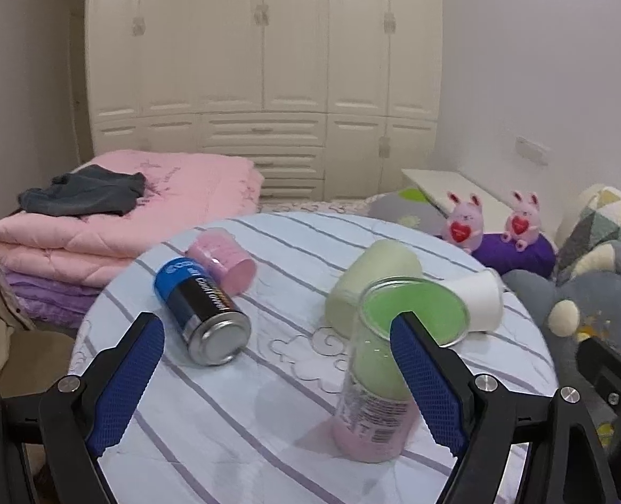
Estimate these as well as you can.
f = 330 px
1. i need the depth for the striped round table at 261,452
8.4 in
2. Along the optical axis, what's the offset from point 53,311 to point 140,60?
29.5 in
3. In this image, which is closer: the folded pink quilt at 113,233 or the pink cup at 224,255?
the pink cup
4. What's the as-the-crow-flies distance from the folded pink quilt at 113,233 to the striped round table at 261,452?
32.3 in
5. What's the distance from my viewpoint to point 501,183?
56.1 in
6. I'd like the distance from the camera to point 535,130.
43.7 in
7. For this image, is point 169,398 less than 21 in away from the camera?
yes
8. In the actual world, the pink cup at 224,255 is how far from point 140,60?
76.5 in
